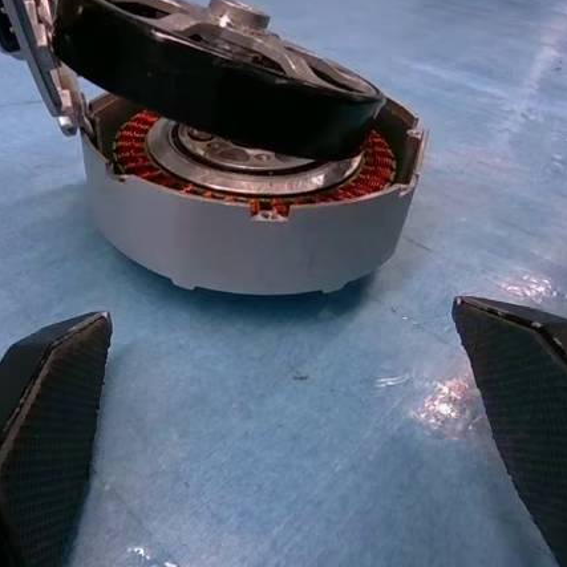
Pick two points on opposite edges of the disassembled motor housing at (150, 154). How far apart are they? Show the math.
Actual span ≈ 5.8 cm
Opposite edges: (118, 247), (203, 7)
Apparent span = sqrt((203 - 118)^2 + (247 - 7)^2) = 255 px
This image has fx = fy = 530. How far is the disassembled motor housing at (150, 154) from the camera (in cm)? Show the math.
Depth = focal length * actual span / apparent span = 530 * 5.8 / 255 = 12.1 cm
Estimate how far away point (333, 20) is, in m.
0.356
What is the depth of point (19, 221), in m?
0.148
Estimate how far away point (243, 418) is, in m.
0.105
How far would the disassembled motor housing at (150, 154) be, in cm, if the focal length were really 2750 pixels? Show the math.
Depth = focal length * actual span / apparent span = 2750 * 5.8 / 255 = 62.5 cm
